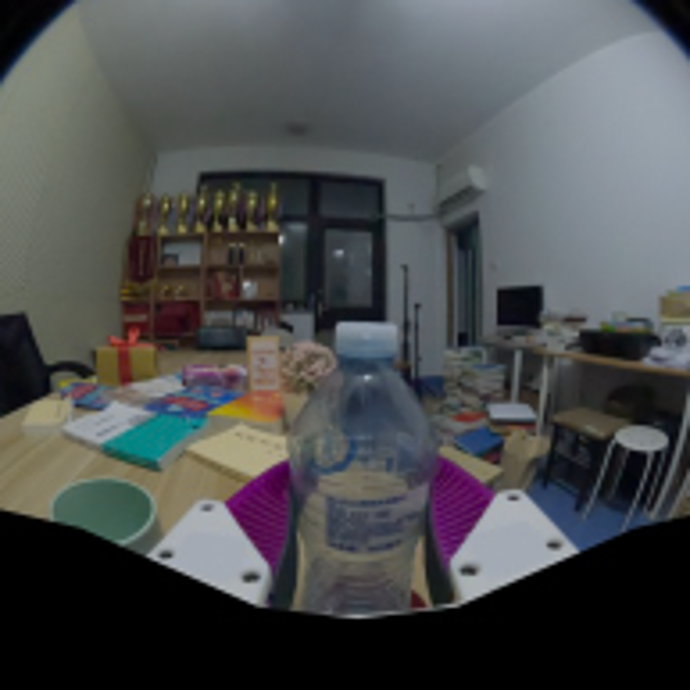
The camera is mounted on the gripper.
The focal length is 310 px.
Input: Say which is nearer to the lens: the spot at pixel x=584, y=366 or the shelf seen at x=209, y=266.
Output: the spot at pixel x=584, y=366
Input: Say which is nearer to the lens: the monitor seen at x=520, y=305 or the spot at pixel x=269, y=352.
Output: the spot at pixel x=269, y=352
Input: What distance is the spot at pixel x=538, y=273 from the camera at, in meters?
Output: approximately 2.205 meters
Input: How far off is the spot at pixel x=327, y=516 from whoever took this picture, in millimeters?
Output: approximately 99 millimeters
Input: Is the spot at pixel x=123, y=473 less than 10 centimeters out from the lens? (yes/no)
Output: no
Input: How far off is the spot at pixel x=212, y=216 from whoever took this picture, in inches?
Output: approximately 120.3 inches
